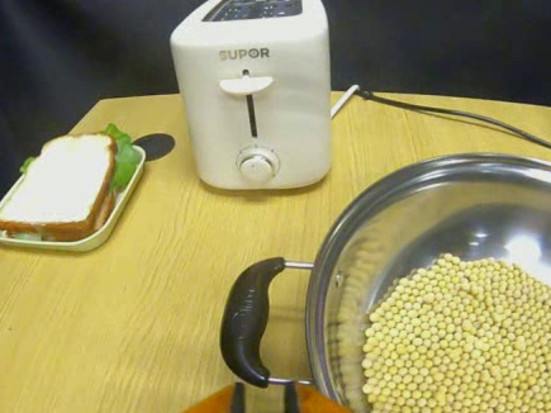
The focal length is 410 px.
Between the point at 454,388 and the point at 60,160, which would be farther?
the point at 60,160

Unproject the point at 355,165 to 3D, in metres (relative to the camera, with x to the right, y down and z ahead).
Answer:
(0.075, -0.044, 0.372)

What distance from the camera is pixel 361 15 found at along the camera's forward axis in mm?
507

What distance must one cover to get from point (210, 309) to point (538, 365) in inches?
8.76

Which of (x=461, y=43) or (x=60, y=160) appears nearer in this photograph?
(x=60, y=160)

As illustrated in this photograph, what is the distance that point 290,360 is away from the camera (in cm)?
22.8

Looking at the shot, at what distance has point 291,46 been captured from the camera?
0.25 metres

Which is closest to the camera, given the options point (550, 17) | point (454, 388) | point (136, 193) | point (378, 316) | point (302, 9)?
point (454, 388)

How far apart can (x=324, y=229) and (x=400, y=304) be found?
0.09 m

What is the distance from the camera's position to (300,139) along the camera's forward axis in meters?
0.31

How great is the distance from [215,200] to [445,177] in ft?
0.62

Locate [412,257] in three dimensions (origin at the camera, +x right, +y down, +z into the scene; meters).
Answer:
(0.092, 0.039, 0.258)

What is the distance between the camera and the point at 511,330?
222 mm

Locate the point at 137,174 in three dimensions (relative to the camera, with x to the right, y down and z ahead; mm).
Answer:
(-123, -33, 346)

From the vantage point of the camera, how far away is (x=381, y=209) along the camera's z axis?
0.753 ft

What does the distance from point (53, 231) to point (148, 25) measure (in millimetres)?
387

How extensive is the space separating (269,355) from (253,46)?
0.23m

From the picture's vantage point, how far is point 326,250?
0.20 metres

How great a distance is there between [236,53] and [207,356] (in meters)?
0.22

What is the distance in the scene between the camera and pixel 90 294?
268 mm

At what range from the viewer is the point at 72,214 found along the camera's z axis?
28.6 centimetres

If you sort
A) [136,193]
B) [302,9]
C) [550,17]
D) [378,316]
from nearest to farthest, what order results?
1. [378,316]
2. [302,9]
3. [136,193]
4. [550,17]

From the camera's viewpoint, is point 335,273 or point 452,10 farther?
point 452,10
